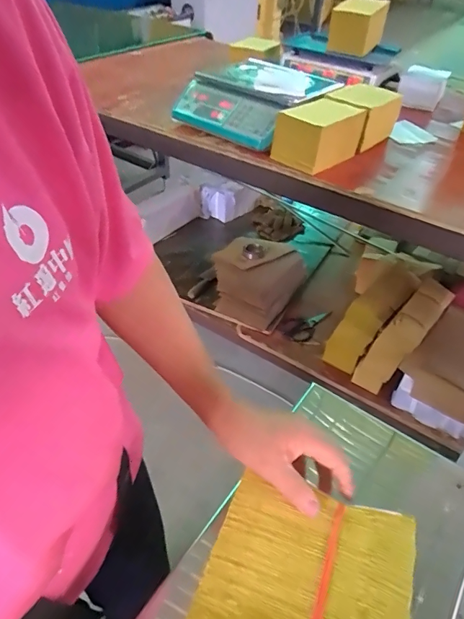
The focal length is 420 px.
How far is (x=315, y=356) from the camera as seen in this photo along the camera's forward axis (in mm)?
1181

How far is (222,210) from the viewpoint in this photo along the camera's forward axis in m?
1.66

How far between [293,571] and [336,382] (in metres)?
0.83

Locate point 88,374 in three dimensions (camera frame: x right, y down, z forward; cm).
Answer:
(-9.0, 4.1, 26.2)

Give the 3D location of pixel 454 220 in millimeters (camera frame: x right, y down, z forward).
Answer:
(402, -160, 749)

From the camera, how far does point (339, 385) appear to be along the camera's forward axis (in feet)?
3.74

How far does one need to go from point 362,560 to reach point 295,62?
1.21 meters

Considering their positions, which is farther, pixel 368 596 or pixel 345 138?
pixel 345 138

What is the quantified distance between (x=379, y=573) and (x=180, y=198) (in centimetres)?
155.7

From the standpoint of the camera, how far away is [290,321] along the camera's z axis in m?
1.28

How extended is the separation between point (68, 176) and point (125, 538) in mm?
493

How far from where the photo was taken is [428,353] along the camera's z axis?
947 millimetres

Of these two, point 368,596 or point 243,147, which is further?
point 243,147

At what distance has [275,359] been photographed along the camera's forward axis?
123.0 cm

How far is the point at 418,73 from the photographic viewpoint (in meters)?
1.25

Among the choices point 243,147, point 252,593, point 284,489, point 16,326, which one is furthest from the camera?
point 243,147

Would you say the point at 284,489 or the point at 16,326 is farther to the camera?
the point at 284,489

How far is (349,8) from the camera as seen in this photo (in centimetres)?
119.5

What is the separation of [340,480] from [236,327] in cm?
87.0

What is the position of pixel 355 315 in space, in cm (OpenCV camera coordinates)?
(30.3, 1.5, 102.1)

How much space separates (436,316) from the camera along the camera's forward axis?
40.65 inches

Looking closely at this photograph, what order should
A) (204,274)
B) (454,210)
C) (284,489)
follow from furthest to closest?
(204,274), (454,210), (284,489)

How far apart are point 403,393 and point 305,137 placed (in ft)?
2.15
